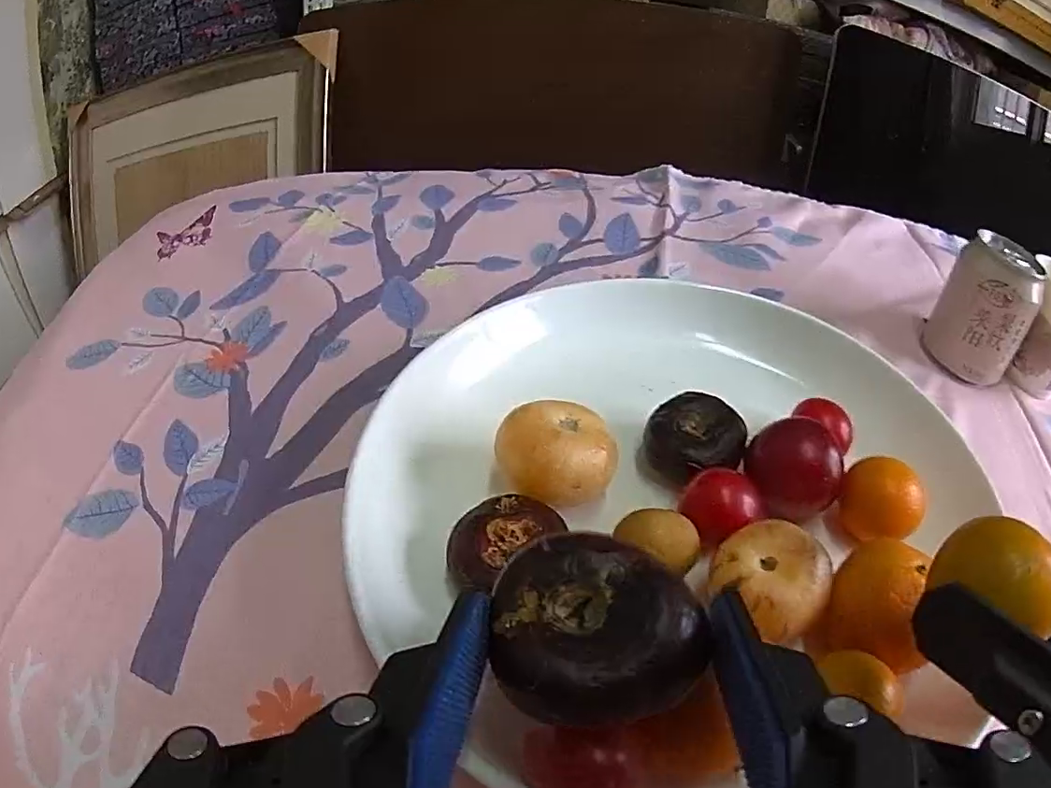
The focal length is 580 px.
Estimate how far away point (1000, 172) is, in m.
0.813
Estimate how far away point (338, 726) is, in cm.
7.3
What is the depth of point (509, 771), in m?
0.127
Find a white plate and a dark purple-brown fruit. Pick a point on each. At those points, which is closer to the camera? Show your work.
White plate: pixel (607, 332), depth: about 27.2 cm
Dark purple-brown fruit: pixel (597, 640), depth: about 10.6 cm
Depths: 10.6 < 27.2
Answer: dark purple-brown fruit
